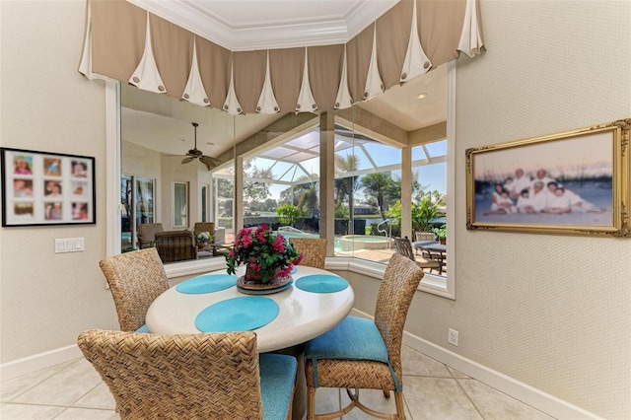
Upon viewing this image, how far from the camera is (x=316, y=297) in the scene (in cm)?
147

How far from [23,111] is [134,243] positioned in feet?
4.51

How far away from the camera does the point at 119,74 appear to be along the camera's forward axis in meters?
2.14

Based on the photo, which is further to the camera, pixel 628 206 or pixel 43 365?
pixel 43 365

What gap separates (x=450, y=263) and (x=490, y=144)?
98 cm

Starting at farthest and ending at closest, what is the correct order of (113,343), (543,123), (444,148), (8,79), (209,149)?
(209,149) > (444,148) > (8,79) > (543,123) > (113,343)

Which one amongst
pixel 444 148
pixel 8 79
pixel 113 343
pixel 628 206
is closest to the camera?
pixel 113 343

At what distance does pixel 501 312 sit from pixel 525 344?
0.23 metres

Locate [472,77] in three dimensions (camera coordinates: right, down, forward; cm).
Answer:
(122, -103, 192)

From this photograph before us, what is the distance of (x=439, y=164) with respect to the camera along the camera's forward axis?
3080 mm

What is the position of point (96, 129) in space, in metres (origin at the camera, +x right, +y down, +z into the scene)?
(-1.96, -0.72, 2.21)

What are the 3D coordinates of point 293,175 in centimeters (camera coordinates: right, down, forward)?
(-35, -54, 389)

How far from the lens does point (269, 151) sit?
3.87m

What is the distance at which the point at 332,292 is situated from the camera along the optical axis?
155cm

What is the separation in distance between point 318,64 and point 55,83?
93.1 inches

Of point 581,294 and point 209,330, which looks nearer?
point 209,330

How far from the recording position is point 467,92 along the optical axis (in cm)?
194

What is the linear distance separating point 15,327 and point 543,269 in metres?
3.89

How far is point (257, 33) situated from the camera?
9.10 feet

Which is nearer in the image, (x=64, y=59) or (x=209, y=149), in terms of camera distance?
(x=64, y=59)

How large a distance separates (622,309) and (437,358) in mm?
1242

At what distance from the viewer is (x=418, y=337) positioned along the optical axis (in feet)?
7.47

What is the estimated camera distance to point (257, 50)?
2.82 m
